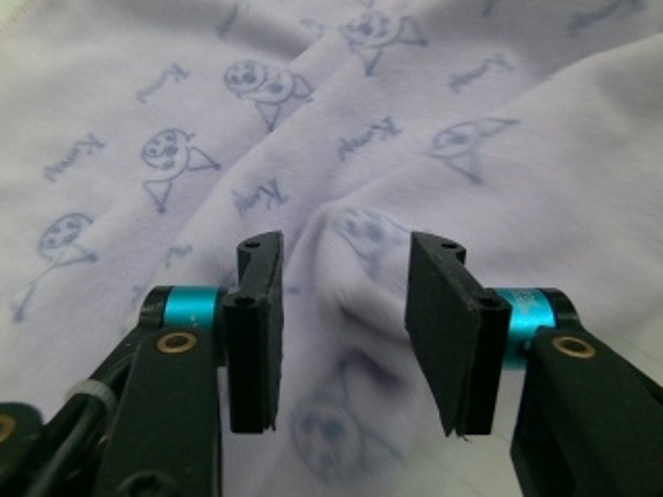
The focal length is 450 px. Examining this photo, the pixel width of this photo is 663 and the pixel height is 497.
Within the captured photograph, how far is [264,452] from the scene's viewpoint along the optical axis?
0.448 ft

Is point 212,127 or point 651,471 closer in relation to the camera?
point 651,471

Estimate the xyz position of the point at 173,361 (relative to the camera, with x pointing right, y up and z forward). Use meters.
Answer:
(-0.024, -0.017, 0.066)

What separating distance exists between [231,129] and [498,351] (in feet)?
0.483

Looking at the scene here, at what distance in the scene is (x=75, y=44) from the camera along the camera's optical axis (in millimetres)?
199

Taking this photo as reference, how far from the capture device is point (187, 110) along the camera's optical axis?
188 mm

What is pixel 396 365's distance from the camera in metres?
0.131

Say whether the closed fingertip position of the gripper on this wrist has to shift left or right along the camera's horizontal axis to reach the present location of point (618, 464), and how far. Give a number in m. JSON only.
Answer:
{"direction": "right", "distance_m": 0.030}

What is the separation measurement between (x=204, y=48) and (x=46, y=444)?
193 mm

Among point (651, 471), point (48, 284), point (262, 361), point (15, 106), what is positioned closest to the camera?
point (651, 471)

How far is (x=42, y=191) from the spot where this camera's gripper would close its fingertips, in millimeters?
125

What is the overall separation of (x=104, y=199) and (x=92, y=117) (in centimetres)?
4.2

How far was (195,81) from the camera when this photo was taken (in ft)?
0.643

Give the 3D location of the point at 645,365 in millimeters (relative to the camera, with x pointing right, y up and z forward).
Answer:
(113, -42, 168)

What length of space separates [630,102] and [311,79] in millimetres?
122

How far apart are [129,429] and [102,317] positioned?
10.7 cm

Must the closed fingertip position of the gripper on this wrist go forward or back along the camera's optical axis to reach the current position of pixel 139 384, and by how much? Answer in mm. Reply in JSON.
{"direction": "back", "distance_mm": 53}

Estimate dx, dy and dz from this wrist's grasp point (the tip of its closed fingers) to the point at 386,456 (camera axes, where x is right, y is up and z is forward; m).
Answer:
(0.015, -0.057, 0.027)

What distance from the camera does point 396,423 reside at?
0.135m

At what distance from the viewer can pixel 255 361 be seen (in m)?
0.075

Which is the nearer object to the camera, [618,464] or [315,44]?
[618,464]

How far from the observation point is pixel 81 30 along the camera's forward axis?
20.4cm

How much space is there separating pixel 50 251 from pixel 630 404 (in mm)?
168

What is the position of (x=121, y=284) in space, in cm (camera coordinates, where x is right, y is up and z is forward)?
(-7.4, -1.3, 15.2)

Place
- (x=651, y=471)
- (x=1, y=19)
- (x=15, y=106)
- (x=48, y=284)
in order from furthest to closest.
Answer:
1. (x=1, y=19)
2. (x=15, y=106)
3. (x=48, y=284)
4. (x=651, y=471)

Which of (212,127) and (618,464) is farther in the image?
(212,127)

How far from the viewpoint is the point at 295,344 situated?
0.136 m
